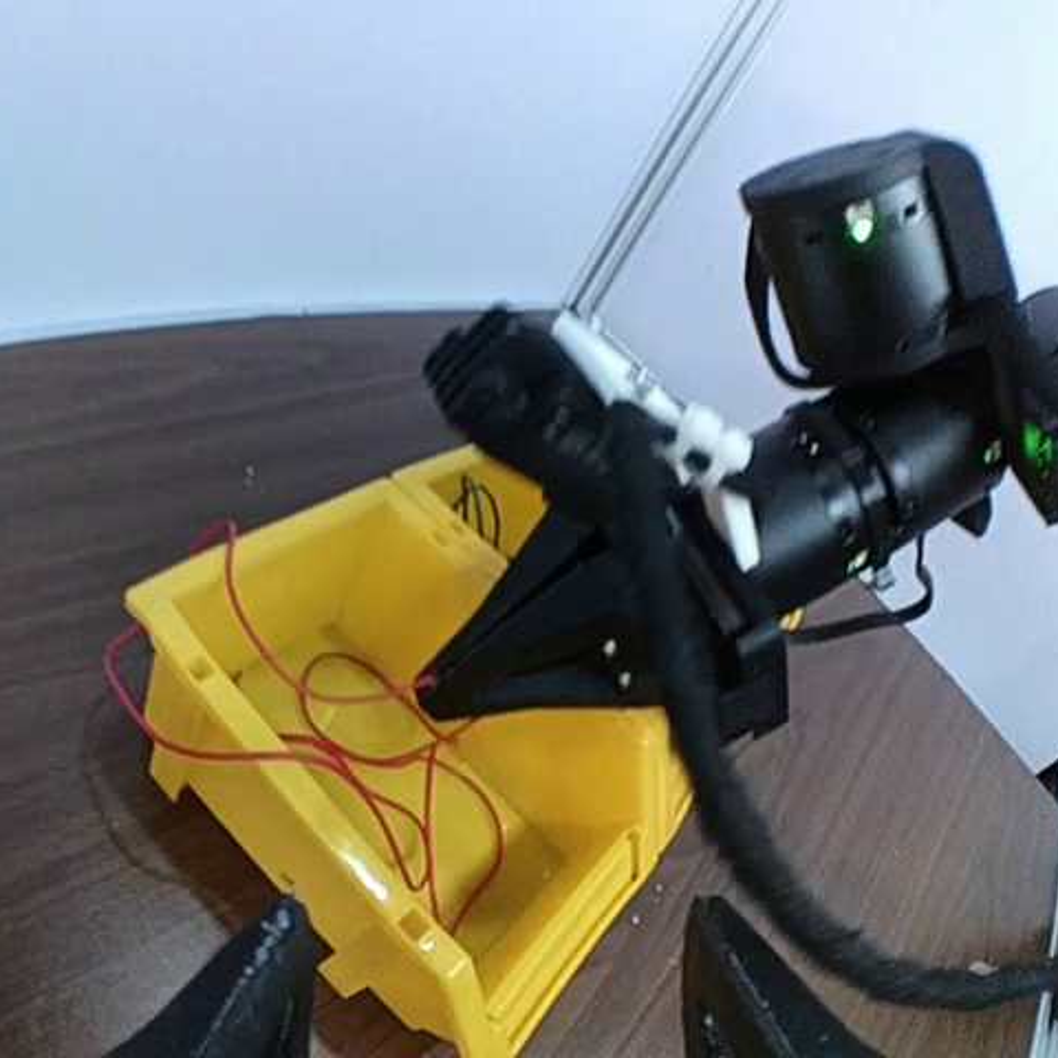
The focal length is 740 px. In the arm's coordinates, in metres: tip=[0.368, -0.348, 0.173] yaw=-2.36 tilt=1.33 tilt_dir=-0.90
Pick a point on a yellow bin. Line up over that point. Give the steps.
Yellow bin: at (371, 574)
Spot straight below the gripper: below the image
Offset right in the image ≈ -0.008 m
Offset up in the image ≈ 0.183 m
Image right, in the arm's axes = (cos(yaw), sin(yaw)) = (cos(-2.36), sin(-2.36)) = (-0.710, -0.704)
Image up, in the arm's axes = (-sin(yaw), cos(yaw)) = (0.704, -0.710)
Move = offset right · image right + offset up · image up = -0.008 · (-0.710, -0.704) + 0.183 · (0.704, -0.710) = (0.135, -0.124) m
New position = tip + move = (0.368, -0.348) + (0.135, -0.124) = (0.503, -0.472) m
Distance to move = √(0.135² + (-0.124)²) = 0.183 m
Already lined up (within 0.02 m)? 0.183 ≥ 0.02, so no
